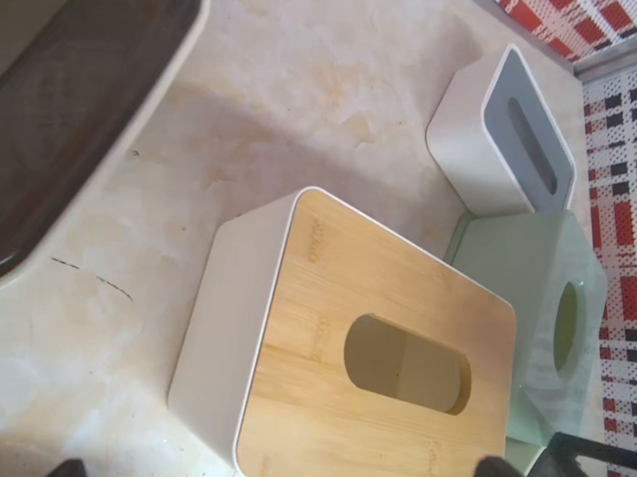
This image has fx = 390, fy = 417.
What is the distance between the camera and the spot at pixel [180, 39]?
About 0.189m
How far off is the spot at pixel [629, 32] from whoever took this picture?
About 0.677m
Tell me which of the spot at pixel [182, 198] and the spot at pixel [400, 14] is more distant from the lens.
The spot at pixel [400, 14]
